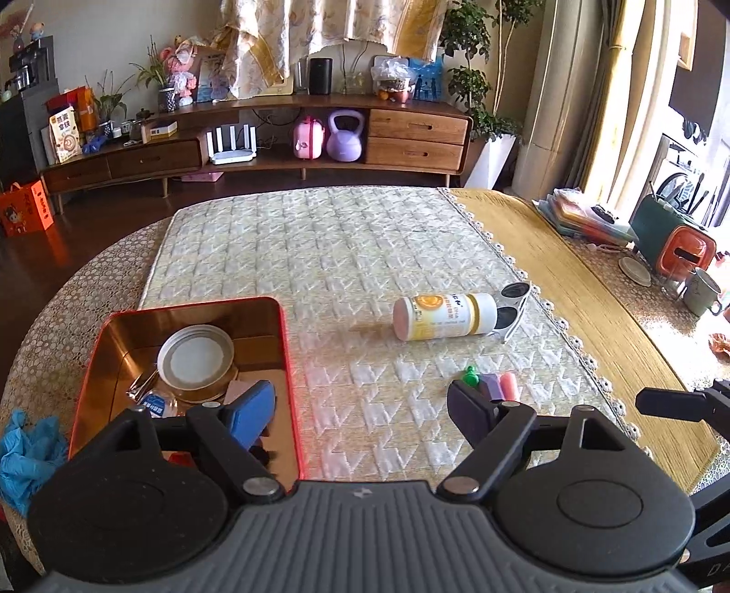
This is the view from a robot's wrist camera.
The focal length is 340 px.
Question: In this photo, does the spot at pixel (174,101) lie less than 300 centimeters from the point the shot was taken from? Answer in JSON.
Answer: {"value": true}

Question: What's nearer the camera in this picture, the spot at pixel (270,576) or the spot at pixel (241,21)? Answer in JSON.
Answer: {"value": "spot at pixel (270,576)"}

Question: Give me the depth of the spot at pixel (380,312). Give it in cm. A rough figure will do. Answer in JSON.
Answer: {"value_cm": 39}

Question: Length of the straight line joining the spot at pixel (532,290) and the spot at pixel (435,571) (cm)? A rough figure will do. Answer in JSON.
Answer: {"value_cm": 47}

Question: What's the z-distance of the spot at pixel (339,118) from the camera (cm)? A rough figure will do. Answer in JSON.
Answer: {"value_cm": 151}

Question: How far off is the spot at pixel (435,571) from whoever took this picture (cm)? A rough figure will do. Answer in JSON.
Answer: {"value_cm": 4}

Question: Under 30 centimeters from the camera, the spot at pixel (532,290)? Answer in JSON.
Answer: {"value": false}

